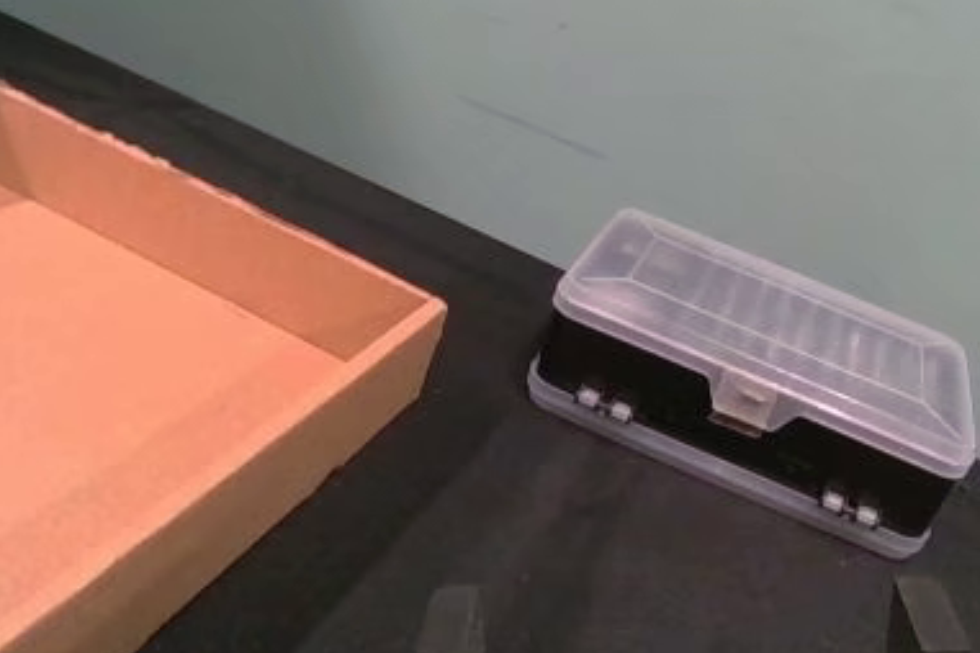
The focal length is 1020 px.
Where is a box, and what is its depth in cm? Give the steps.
Pixel: (752, 376)
Edges: (557, 295), (967, 467)
Apparent size = √((967 − 557)² + (467 − 295)²) = 445 px
Actual size ≈ 15.1 cm
Depth = focal length × actual size ÷ apparent size = 1020 × 15.1 ÷ 445 = 34.6 cm
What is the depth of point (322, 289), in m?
0.350
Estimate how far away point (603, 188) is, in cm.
74.1
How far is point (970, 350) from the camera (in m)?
0.685
